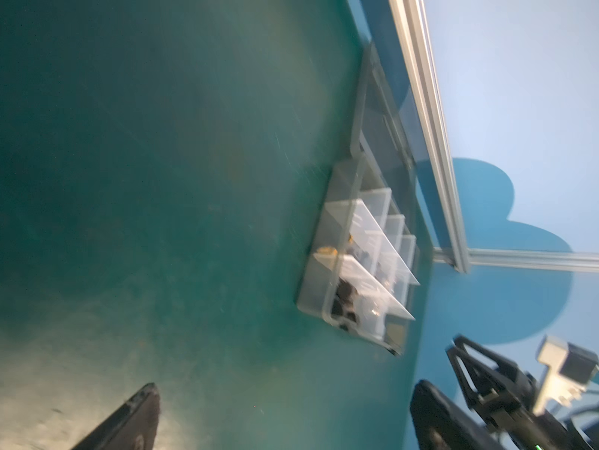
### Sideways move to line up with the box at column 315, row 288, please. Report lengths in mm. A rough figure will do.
30 right

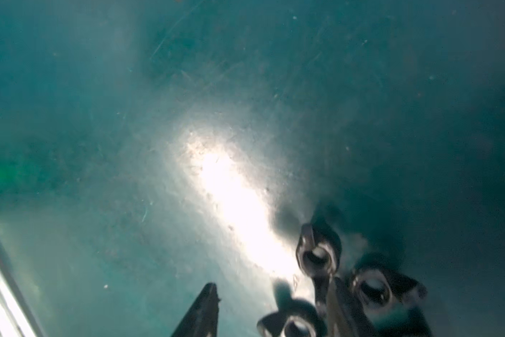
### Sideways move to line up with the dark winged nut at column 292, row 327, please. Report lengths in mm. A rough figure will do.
11 right

